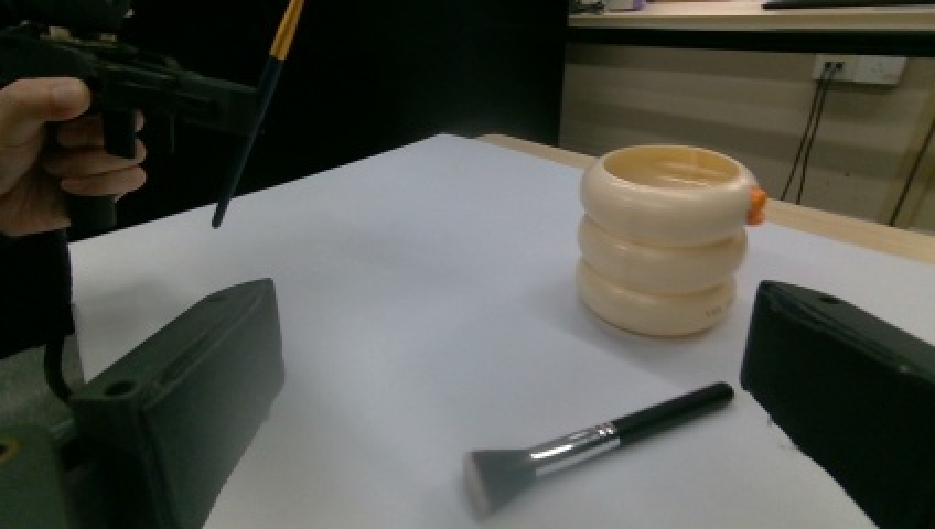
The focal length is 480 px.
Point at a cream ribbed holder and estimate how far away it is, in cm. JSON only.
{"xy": [673, 197], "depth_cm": 25.6}
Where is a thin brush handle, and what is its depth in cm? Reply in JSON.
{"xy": [565, 450], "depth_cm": 22.4}
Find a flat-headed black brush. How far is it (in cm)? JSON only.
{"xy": [501, 470], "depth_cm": 21.3}
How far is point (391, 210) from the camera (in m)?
0.503
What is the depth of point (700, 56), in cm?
140.5
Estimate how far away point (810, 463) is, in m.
0.221
